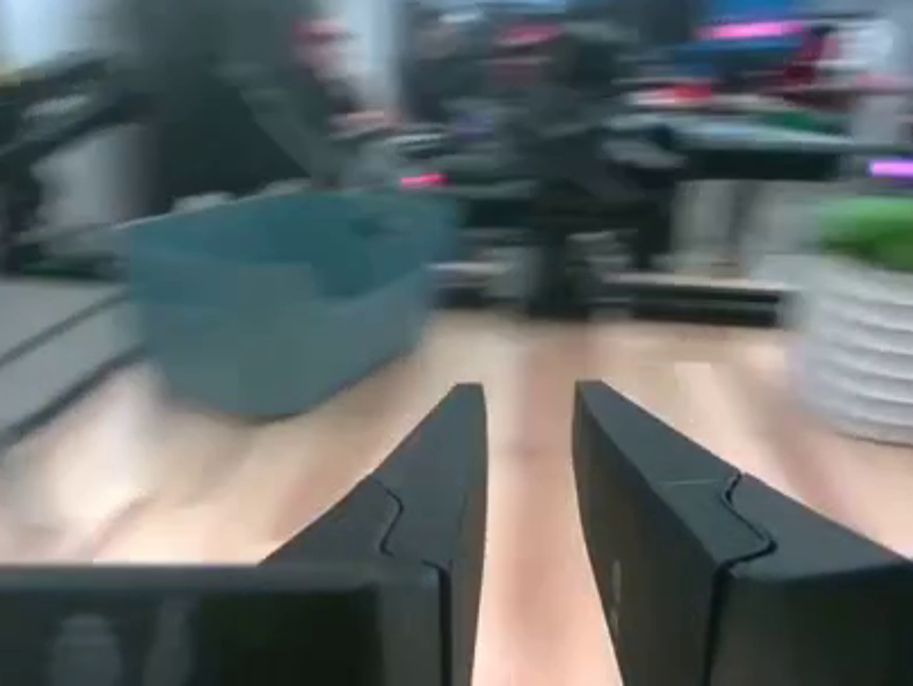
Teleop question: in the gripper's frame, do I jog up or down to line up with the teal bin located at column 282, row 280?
down
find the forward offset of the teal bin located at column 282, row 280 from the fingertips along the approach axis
14.0 inches
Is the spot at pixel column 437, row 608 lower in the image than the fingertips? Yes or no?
yes
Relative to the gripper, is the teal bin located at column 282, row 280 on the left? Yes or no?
yes
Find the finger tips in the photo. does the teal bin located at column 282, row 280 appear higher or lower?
higher
